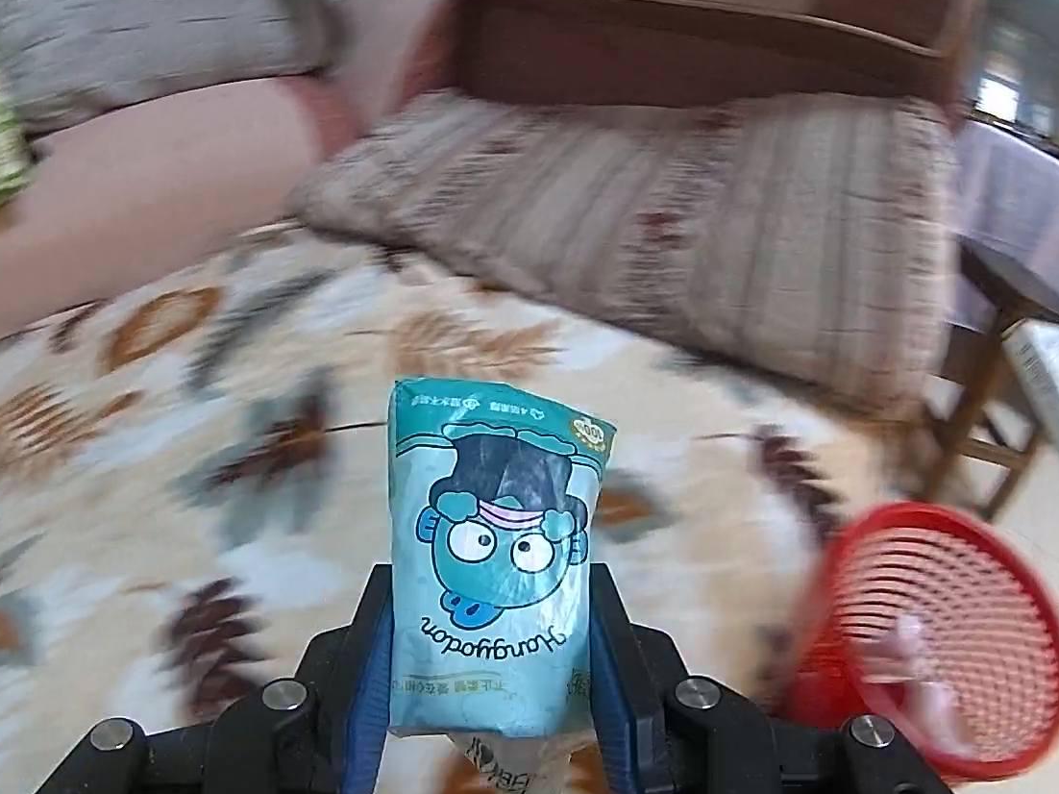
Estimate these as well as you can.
Input: The leaf-patterned blanket at 123,510 is how far from the teal cartoon-printed packet at 492,467? Roughly is fine.
Output: About 12 in.
Input: Pick the nearer of the leaf-patterned blanket at 123,510 and the teal cartoon-printed packet at 492,467.
Output: The teal cartoon-printed packet.
Input: Test: the teal cartoon-printed packet at 492,467 width greater than 1 in? Reply YES or NO.
Output: YES.
